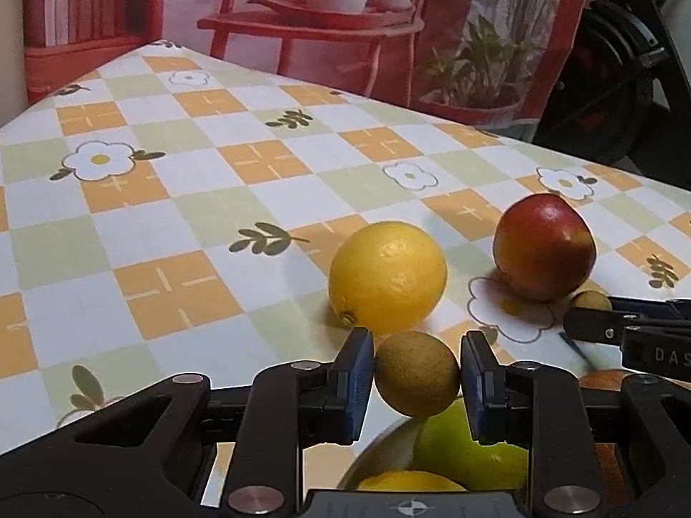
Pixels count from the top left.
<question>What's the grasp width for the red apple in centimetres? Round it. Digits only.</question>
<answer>6</answer>
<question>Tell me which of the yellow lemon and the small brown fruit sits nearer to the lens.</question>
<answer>small brown fruit</answer>
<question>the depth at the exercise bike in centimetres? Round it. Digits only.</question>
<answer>122</answer>
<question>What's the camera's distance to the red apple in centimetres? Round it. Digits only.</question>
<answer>29</answer>
